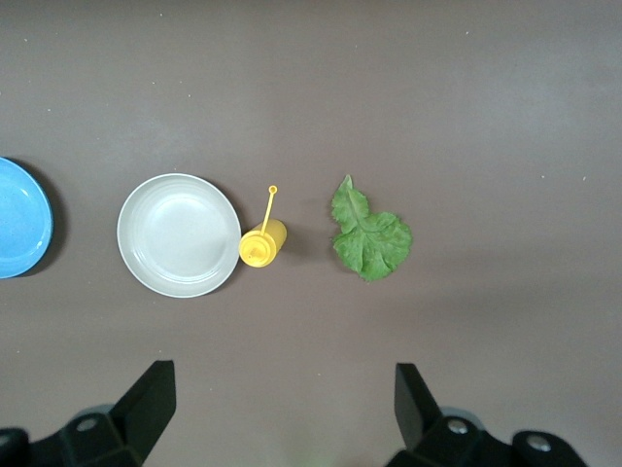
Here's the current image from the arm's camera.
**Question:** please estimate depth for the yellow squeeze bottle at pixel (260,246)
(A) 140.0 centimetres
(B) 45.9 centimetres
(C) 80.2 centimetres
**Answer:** B

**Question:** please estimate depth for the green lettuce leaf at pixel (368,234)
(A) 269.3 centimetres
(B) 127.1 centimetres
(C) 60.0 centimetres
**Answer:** C

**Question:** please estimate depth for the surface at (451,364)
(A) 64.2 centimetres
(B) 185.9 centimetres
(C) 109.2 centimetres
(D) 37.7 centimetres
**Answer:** A

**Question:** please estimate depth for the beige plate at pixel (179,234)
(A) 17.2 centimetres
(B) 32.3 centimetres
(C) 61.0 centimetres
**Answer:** C

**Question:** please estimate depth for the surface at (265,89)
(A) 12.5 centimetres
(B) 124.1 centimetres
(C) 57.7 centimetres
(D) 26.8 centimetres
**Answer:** C

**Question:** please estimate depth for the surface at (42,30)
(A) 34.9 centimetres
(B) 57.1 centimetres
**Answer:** B

